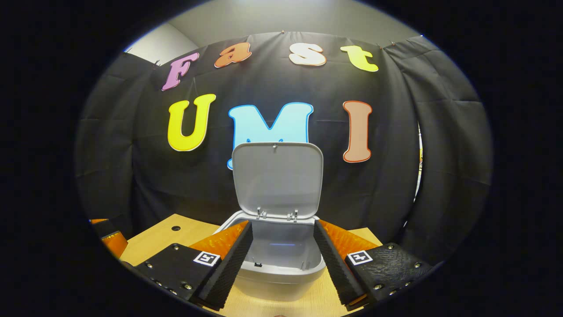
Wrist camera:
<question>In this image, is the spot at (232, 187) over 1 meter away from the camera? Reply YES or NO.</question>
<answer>NO</answer>
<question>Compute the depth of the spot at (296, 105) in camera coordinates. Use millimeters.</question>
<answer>499 millimeters</answer>
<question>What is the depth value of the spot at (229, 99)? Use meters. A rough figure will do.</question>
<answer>0.52 meters</answer>
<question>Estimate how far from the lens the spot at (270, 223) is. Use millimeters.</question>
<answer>322 millimeters</answer>
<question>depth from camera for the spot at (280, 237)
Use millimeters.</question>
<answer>340 millimeters</answer>
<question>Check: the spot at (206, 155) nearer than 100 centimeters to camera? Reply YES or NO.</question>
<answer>YES</answer>
